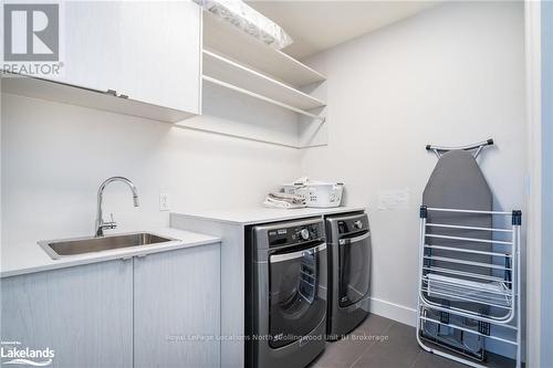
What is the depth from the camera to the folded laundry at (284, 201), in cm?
221.5
